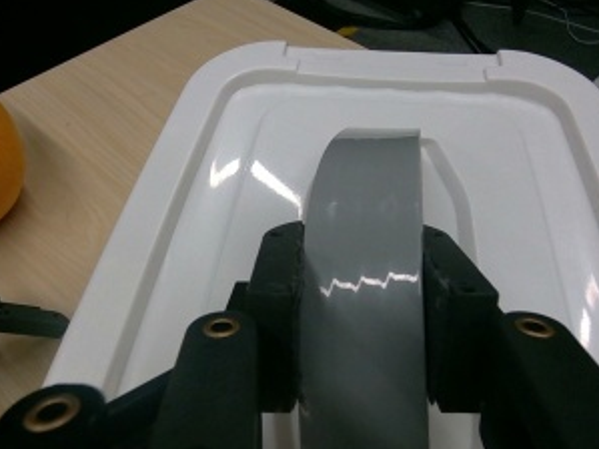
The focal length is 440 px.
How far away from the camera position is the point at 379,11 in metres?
1.73

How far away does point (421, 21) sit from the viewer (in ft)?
5.56

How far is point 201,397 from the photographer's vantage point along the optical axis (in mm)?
56

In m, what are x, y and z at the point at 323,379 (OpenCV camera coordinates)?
(0.005, 0.030, 0.082)

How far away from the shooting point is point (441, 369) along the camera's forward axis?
7.7 centimetres

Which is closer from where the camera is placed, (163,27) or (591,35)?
(163,27)

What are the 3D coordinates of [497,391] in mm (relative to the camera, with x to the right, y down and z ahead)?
(32, 27, 69)

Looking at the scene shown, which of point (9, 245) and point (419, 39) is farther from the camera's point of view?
point (419, 39)

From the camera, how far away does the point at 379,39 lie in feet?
5.50

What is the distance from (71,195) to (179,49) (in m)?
0.22

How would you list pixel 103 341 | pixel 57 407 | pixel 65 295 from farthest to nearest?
pixel 65 295
pixel 103 341
pixel 57 407

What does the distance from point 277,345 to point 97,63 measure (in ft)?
1.63

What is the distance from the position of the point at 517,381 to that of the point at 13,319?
0.29 metres

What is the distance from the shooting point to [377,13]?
1.72m

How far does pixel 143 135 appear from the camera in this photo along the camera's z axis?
1.363ft

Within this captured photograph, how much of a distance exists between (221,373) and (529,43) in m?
1.99

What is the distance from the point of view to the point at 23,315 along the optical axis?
0.27 metres

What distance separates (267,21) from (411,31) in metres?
1.37

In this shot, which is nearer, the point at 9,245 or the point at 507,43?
the point at 9,245

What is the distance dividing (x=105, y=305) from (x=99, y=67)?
0.43 meters

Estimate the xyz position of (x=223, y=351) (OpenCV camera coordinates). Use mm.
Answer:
(-11, 19, 65)

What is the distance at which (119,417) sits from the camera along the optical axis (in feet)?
0.21

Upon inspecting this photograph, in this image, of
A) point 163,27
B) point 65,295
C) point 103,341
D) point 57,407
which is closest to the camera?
point 57,407
